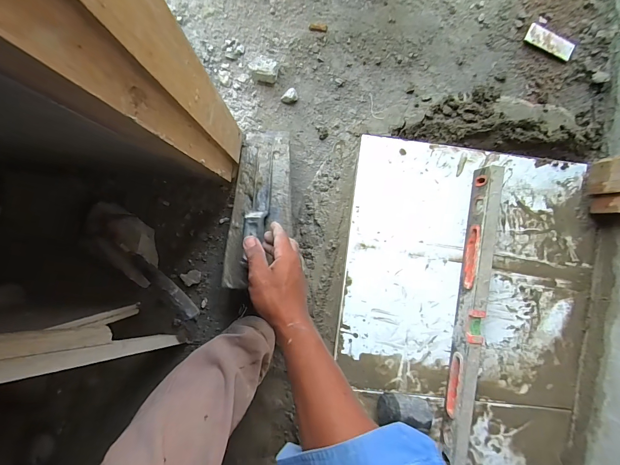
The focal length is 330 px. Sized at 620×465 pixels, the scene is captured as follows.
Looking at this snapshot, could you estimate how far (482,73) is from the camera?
660 mm

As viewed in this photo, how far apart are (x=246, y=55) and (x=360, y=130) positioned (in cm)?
27.2

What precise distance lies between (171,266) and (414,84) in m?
0.616

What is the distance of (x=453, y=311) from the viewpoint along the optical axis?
0.642 meters

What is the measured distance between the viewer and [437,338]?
643 mm

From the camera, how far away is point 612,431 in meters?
0.577

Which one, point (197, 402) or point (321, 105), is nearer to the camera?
point (197, 402)

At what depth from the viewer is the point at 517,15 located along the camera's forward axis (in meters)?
0.654

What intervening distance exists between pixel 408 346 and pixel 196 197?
20.33 inches

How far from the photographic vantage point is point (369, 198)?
62.9 centimetres

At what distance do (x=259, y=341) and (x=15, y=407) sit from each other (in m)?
0.564

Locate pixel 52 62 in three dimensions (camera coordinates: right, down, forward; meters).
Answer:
(-0.130, -0.086, 0.165)

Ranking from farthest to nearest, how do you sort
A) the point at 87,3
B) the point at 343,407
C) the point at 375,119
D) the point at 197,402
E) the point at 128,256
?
the point at 375,119
the point at 128,256
the point at 197,402
the point at 343,407
the point at 87,3

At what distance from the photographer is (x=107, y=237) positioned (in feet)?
1.849

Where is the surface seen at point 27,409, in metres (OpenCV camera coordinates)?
(-0.589, 0.369, 0.679)

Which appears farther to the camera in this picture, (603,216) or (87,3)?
(603,216)

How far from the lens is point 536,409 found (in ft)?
2.140

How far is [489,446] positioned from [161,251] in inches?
30.17

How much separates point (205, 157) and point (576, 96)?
0.747m

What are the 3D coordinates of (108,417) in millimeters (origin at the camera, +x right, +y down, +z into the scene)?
(-403, 370, 651)

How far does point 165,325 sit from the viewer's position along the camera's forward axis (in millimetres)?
656

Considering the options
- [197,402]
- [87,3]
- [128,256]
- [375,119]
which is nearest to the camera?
[87,3]

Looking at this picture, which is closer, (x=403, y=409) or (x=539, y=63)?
(x=403, y=409)
